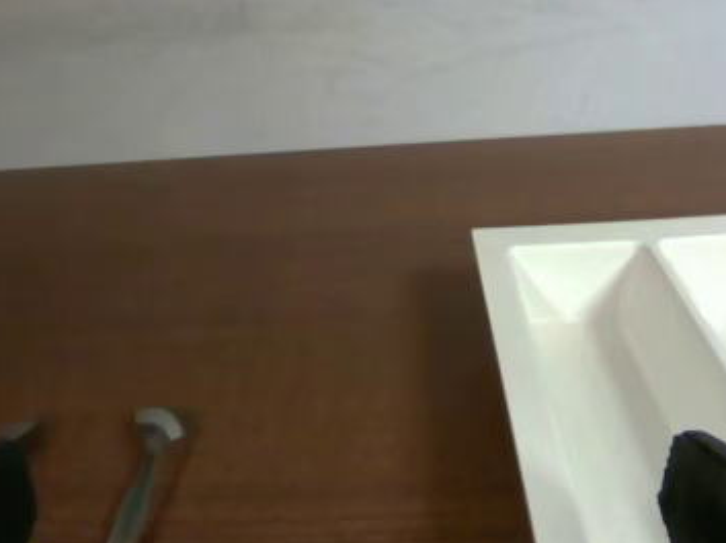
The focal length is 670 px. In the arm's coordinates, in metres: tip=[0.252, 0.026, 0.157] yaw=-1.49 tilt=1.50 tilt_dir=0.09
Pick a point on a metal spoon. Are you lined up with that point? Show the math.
Metal spoon: at (160, 425)
Going straight down, the gripper lands: below the image
Offset right in the image ~ -0.112 m
Offset up in the image ~ 0.176 m
Image right, in the arm's axes = (cos(yaw), sin(yaw)) = (cos(-1.49), sin(-1.49)) = (0.081, -0.997)
Image up, in the arm's axes = (-sin(yaw), cos(yaw)) = (0.997, 0.081)
Move = offset right * image right + offset up * image up = -0.112 * (0.081, -0.997) + 0.176 * (0.997, 0.081) = (0.166, 0.126) m
Target = tip + move = (0.252, 0.026) + (0.166, 0.126) = (0.418, 0.152) m
Length of the move = sqrt(0.166**2 + 0.126**2) = 0.208 m
Lined up (within 0.02 m)? 0.208 >= 0.02, so no
